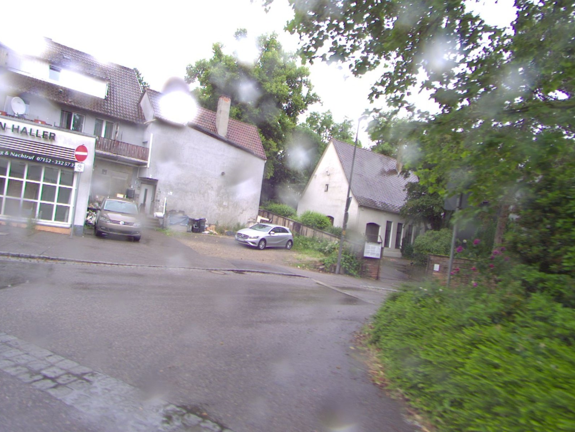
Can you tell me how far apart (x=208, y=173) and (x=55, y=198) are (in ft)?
46.8

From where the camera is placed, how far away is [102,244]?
12471 mm

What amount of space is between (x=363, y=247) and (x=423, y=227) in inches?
724

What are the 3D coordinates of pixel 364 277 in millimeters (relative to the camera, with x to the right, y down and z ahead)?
(4246, 3283, 19795)

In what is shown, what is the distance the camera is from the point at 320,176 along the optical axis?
36033 millimetres

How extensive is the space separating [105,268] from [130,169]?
1790cm

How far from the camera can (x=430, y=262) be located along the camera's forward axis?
70.5ft

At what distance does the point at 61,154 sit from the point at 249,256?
9175mm

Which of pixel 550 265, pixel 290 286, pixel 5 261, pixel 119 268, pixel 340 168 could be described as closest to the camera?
pixel 550 265

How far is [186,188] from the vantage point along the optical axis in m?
25.6

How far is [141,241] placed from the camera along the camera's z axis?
15.5m

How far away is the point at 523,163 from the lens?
5507 mm

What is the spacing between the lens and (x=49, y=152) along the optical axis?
1306 cm

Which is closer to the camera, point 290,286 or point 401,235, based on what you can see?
point 290,286

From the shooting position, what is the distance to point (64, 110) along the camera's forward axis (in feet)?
72.5

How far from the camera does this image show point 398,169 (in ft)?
126

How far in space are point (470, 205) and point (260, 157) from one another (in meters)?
23.1

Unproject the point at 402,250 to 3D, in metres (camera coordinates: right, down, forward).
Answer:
(10.84, 3.17, 34.12)

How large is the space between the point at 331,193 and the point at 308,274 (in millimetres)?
19115

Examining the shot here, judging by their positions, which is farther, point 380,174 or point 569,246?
point 380,174

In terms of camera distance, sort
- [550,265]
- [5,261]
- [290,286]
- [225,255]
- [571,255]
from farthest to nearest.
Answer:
[225,255]
[290,286]
[5,261]
[550,265]
[571,255]

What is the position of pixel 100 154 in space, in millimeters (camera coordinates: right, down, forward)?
(-12170, -3840, 22565)

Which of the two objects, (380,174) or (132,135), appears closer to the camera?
(132,135)
